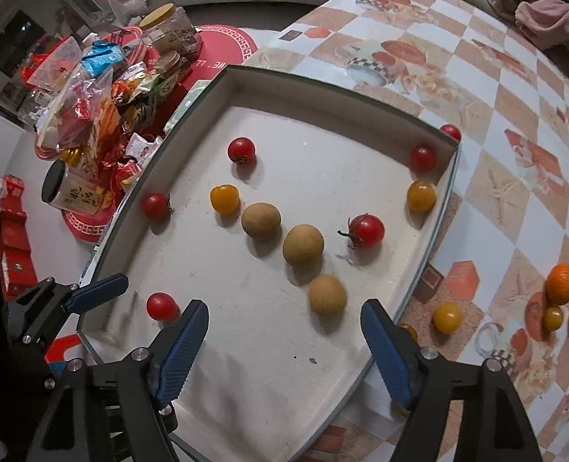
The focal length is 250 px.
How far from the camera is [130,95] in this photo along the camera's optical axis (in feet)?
1.424

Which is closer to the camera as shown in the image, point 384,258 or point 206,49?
point 384,258

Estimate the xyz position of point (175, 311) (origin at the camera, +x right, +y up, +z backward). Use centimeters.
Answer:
(-8.1, -6.0, -16.6)

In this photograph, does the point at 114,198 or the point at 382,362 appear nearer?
the point at 382,362

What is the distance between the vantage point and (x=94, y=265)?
21.3cm

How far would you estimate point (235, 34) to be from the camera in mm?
540

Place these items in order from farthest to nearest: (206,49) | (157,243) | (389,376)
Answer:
(206,49), (157,243), (389,376)

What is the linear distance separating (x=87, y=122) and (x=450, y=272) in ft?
2.401

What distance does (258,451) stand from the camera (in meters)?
0.138

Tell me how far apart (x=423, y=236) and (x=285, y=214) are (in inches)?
3.83

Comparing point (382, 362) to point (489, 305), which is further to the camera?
point (489, 305)

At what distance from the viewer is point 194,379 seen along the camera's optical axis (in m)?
0.160

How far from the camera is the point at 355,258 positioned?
0.162 m

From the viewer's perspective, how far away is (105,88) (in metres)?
0.417

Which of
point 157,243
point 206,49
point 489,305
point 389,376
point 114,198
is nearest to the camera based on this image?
point 389,376

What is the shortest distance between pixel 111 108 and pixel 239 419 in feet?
1.873

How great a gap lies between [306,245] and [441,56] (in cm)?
27.2

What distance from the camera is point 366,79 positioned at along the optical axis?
0.650ft

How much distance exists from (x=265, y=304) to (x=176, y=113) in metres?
0.424

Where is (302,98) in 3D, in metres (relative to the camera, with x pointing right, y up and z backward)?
(0.015, 0.113, -0.190)

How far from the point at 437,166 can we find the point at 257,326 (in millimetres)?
179

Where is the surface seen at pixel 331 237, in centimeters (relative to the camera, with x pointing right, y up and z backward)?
(3.2, -0.4, -16.8)

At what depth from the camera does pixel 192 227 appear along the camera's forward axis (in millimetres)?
189
